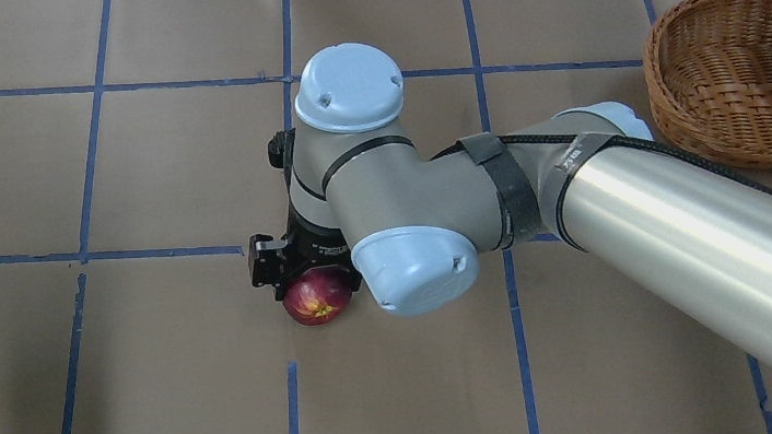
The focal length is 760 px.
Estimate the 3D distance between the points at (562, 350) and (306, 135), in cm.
42.6
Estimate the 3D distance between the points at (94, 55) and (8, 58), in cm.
12.0
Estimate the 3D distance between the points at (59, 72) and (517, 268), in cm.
62.9
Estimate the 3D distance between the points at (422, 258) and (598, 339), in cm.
42.5
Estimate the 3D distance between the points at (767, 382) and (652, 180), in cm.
49.5
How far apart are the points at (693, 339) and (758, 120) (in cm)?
29.1
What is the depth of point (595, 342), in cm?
82.2
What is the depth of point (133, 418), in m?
0.810
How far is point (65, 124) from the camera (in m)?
0.980
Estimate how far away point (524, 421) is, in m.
0.793
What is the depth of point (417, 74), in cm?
97.7
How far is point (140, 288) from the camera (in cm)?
87.2
